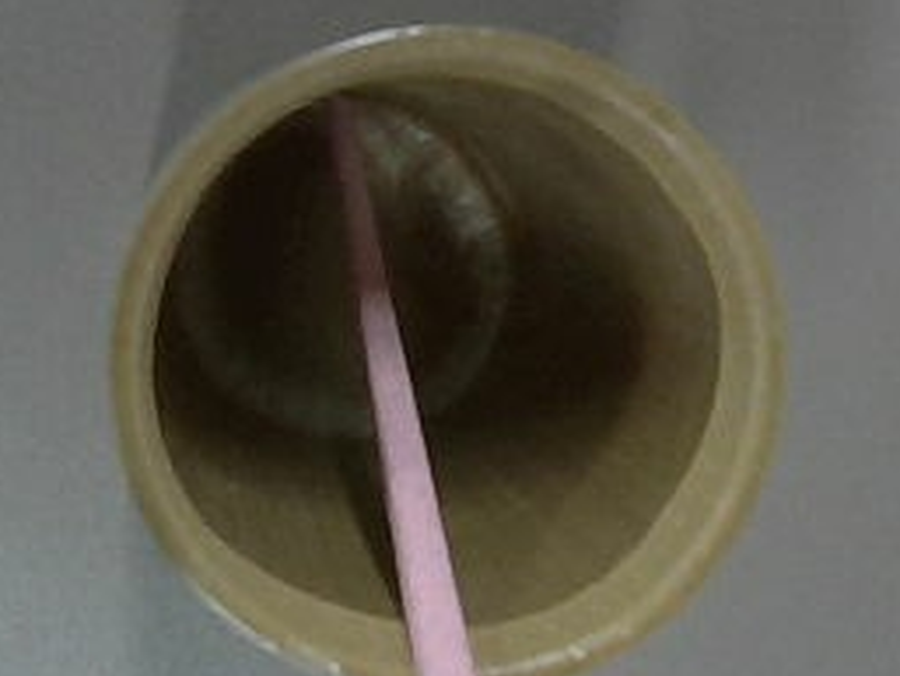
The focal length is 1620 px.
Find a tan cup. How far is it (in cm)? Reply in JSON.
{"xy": [534, 345], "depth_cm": 29.5}
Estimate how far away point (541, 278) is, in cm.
29.5
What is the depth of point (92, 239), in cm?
31.2
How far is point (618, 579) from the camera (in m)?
0.204
